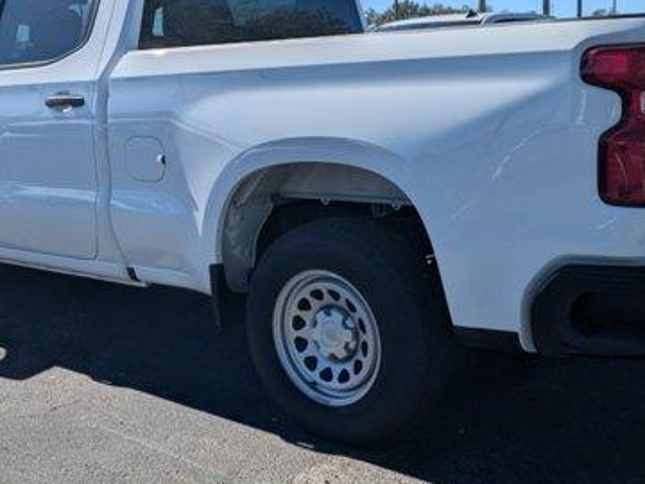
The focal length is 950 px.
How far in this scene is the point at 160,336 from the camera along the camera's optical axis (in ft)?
17.8

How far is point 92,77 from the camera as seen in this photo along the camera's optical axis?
14.3ft

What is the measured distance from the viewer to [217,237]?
402cm

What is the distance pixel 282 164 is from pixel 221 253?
57cm

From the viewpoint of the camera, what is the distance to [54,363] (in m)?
5.00

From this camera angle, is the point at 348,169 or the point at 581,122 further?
the point at 348,169

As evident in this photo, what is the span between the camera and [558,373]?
467 cm

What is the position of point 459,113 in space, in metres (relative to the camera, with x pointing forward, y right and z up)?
(3.21, 0.46, 0.43)

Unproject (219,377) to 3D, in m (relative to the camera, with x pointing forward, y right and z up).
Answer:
(4.72, -0.50, -0.66)

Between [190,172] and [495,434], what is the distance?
167cm

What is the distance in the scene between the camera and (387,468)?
3684mm

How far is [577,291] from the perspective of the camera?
10.0ft

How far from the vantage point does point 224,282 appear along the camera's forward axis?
419 centimetres

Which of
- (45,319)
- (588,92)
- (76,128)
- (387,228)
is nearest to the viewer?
(588,92)

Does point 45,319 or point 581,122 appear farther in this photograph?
point 45,319

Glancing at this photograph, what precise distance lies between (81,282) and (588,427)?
389 cm

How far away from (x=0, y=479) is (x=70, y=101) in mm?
1733

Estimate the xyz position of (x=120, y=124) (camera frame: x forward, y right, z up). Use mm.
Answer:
(4249, -905, 527)

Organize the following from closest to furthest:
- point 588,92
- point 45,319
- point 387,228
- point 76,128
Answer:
point 588,92, point 387,228, point 76,128, point 45,319

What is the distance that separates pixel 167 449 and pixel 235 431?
0.31 metres

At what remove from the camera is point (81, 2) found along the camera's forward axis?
4.67m

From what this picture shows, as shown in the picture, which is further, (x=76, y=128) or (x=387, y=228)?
(x=76, y=128)

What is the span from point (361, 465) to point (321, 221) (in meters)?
0.95
